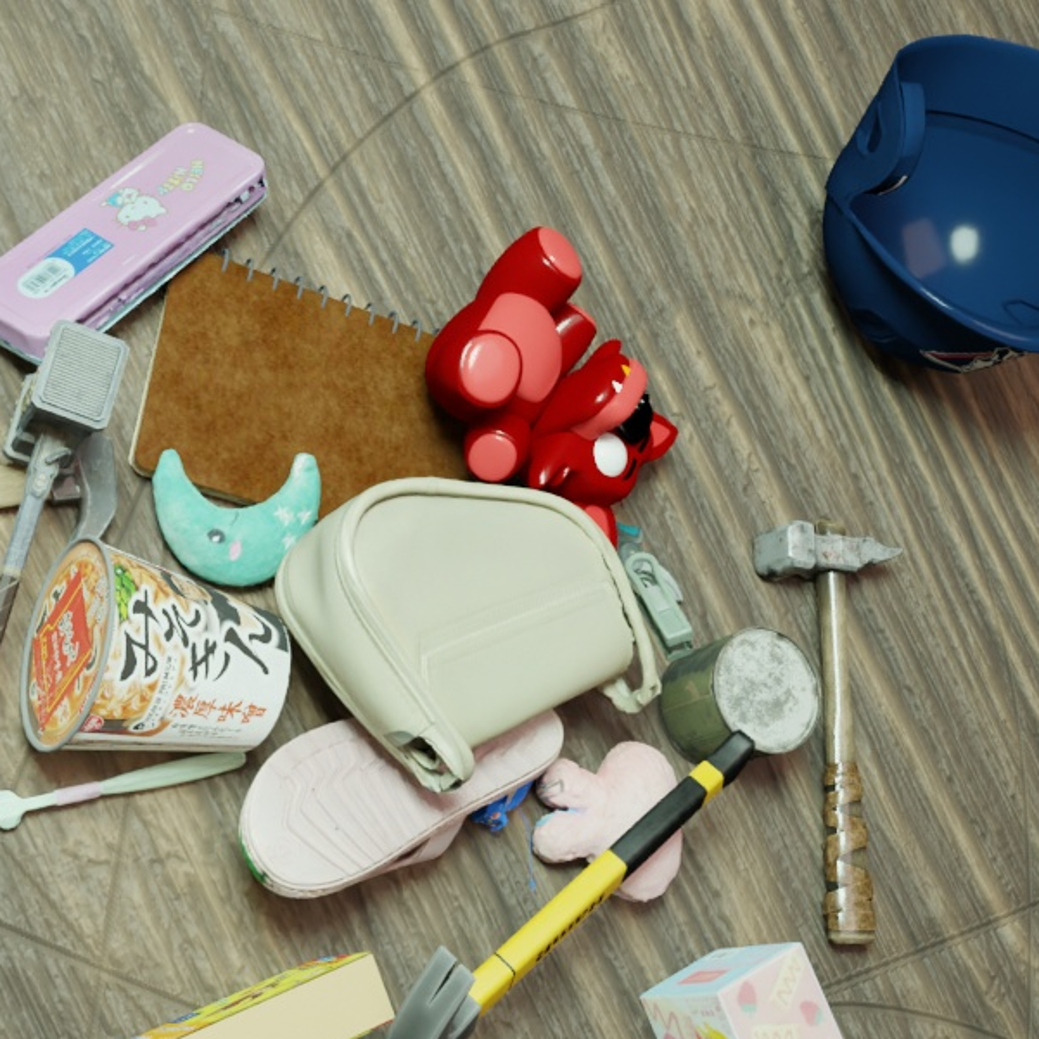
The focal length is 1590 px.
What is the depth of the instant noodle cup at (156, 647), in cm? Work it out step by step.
Edges: (23, 649), (291, 649)
True span across the view ≈ 15.5 cm
Span in pixels = 291 − 23 = 268 px
Depth = focal length × true span ÷ span in pixels = 1590 × 15.5 ÷ 268 = 92.0 cm
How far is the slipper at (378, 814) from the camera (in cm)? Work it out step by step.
Edges: (238, 839), (563, 725)
True span across the view ≈ 21.4 cm
Span in pixels = √((563 − 238)² + (839 − 725)²) = 344 px
Depth = focal length × true span ÷ span in pixels = 1590 × 21.4 ÷ 344 = 98.9 cm
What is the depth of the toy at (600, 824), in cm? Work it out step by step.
Edges: (625, 741), (625, 900)
True span across the view ≈ 10.7 cm
Span in pixels = 900 − 741 = 159 px
Depth = focal length × true span ÷ span in pixels = 1590 × 10.7 ÷ 159 = 107.0 cm
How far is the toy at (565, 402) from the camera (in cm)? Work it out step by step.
Edges: (476, 294), (618, 541)
True span across the view ≈ 19.1 cm
Span in pixels = √((618 − 476)² + (541 − 294)²) = 285 px
Depth = focal length × true span ÷ span in pixels = 1590 × 19.1 ÷ 285 = 106.6 cm
